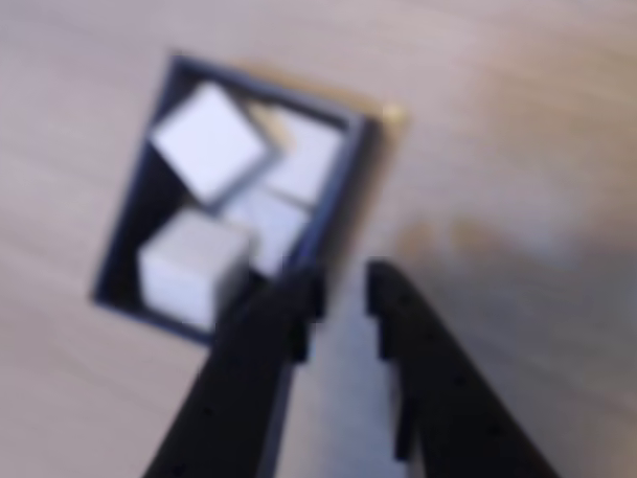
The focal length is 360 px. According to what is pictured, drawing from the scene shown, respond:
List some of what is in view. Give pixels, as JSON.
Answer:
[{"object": "black box", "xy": [342, 192]}]

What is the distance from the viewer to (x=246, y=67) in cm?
19.1

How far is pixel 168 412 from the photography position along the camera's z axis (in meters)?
0.194

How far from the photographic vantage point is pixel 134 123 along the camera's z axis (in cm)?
19.8

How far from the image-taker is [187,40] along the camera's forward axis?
197mm

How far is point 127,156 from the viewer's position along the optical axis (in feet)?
0.647

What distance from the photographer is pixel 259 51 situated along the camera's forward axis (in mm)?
191
